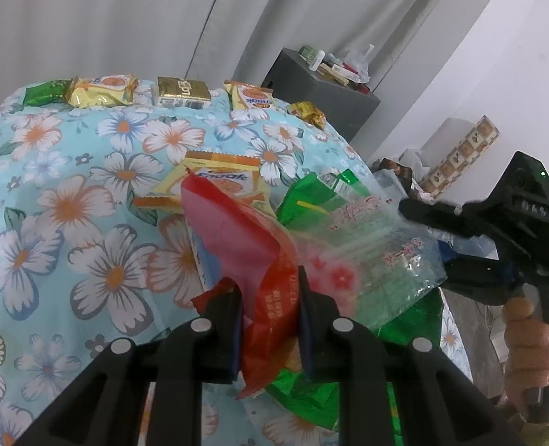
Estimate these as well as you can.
<question>For this photo, is the surface at [402, 7] or the surface at [43, 239] closer to the camera? Answer in a sentence.</question>
<answer>The surface at [43, 239] sits closer.</answer>
<question>How far is the surface at [294, 54] from where the picture was taken? Tell me briefly.</question>
<answer>Maybe 105.5cm.</answer>
<question>Given 60cm, is the surface at [358, 67] nearer the camera than that? Yes or no?</question>
<answer>No.</answer>
